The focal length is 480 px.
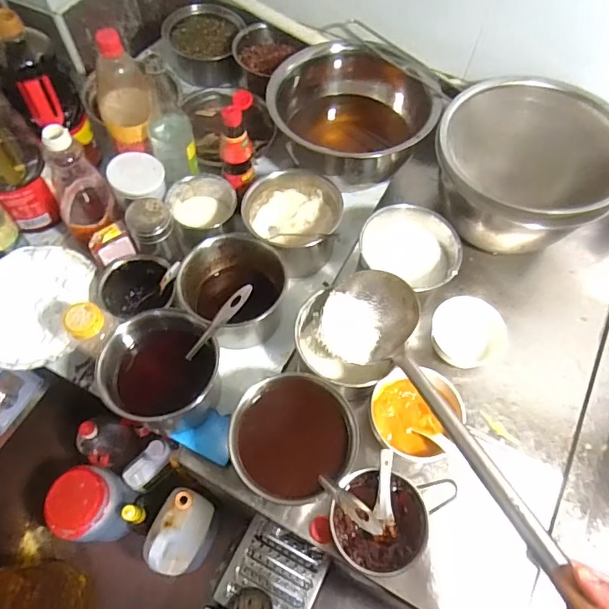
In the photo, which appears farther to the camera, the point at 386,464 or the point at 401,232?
the point at 401,232

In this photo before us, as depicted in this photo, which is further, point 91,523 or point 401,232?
point 91,523

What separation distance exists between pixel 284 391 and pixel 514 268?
0.501 meters

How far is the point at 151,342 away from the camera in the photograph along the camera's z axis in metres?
0.716

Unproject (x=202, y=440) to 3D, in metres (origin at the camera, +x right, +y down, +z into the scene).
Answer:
(-0.147, 0.195, 0.694)

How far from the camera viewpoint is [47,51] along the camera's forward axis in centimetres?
72.7

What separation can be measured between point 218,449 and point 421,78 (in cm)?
69.6

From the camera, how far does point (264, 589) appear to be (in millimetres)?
1312

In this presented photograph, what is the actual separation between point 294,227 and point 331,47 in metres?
0.311

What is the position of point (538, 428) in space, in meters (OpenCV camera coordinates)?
(0.348, 0.185, 0.725)

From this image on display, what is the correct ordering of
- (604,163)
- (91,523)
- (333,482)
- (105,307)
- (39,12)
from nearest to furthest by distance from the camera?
(333,482) → (105,307) → (604,163) → (39,12) → (91,523)

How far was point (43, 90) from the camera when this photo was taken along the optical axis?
2.433ft

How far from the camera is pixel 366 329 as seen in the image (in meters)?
0.682

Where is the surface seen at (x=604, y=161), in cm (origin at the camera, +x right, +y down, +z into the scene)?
(49.1, -23.4, 79.6)

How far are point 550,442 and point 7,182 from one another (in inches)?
35.01

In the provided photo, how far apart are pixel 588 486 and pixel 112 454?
3.569ft

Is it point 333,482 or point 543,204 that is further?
point 543,204

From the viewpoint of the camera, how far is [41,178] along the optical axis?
77.0 centimetres

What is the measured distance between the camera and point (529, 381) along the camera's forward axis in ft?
2.506

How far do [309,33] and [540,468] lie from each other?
878mm

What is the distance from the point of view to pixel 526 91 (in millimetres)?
806

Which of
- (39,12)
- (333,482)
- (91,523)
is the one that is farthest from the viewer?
(91,523)

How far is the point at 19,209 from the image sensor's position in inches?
30.27
